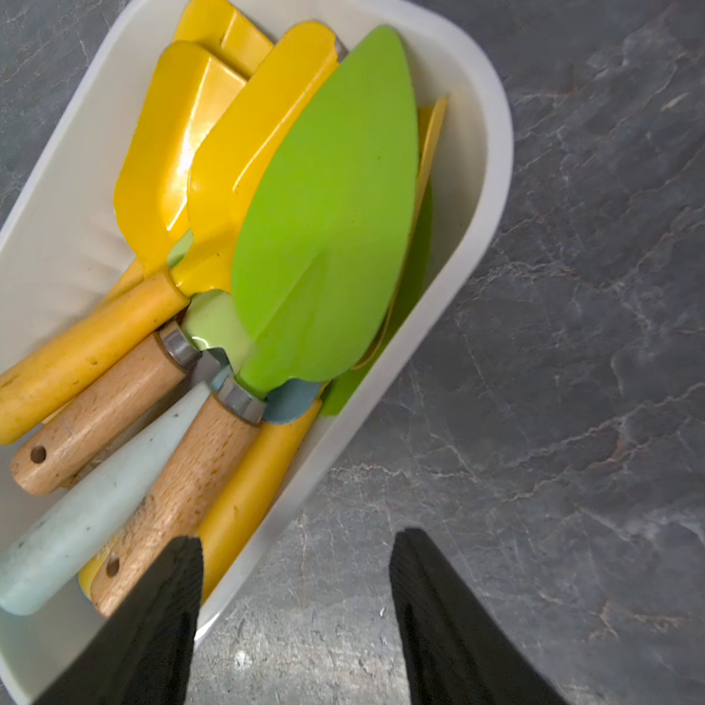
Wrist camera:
**Question:** From the wrist camera view, how far is the storage box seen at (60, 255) from the fingertips? Answer in inches.
**Answer:** 6.7 in

**Question:** to point at the shovel seen at (322, 241) how must the gripper move in left right and up down
Answer in inches.
**Answer:** right: 0.3 in, up: 2.2 in

**Question:** Along the direction of approach, how far does the shovel seen at (322, 241) lie ahead of the tips? Answer in inches.
**Answer:** 2.8 in

